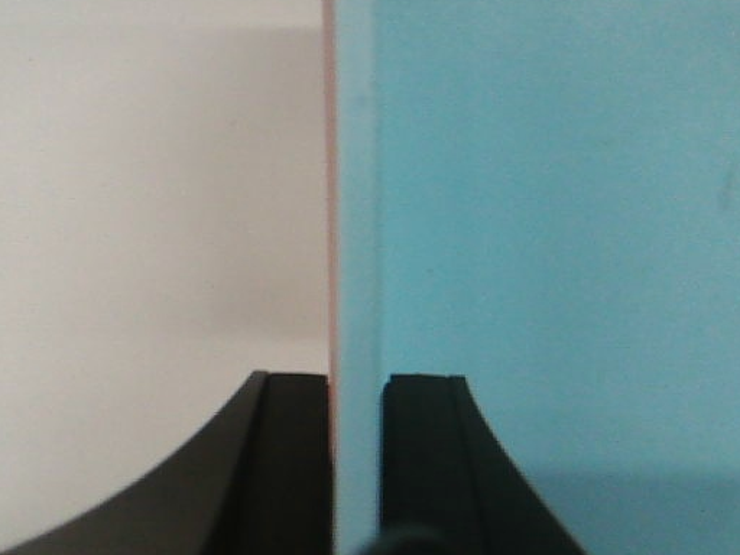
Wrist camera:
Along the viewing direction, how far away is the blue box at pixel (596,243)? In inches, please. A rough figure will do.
7 in.
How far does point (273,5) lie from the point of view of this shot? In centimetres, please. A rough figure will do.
27 cm.
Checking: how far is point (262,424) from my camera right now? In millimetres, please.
97 mm.
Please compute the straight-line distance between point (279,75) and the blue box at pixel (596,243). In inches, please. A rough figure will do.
6 in.
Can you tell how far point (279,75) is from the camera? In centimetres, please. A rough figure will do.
27 cm.
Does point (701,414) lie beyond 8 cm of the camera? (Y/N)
Y.
